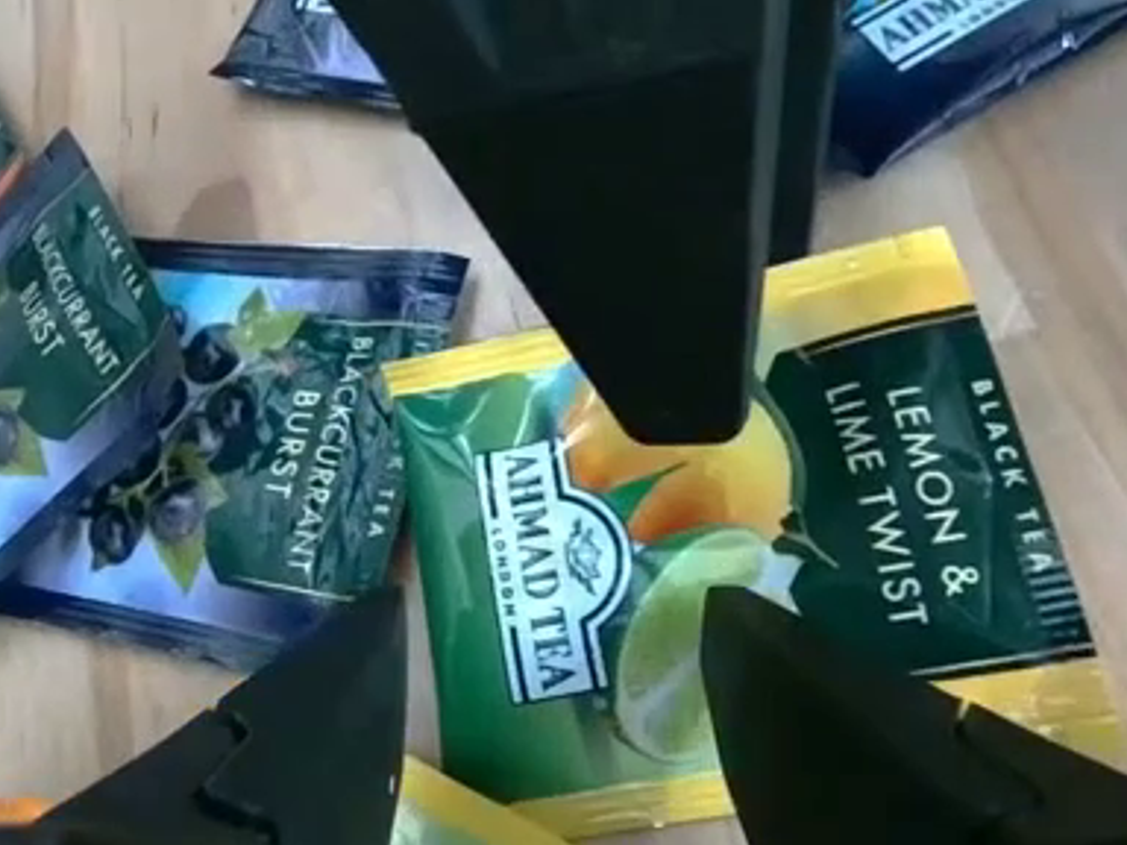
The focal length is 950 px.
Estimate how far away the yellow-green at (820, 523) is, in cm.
11.6
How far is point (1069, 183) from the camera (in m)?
0.125
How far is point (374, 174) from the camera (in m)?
0.156
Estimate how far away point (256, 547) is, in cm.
13.3
